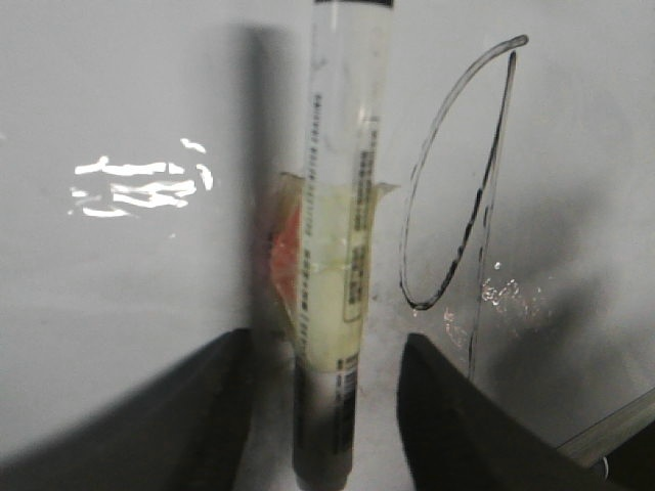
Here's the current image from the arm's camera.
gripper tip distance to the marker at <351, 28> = 7 centimetres
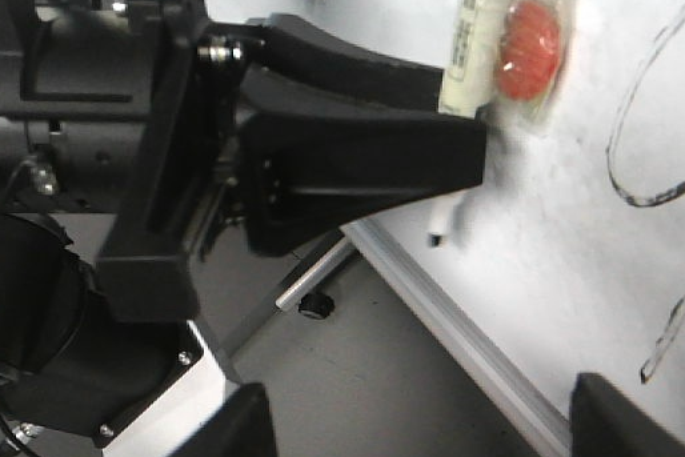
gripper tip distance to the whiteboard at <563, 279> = 12 centimetres
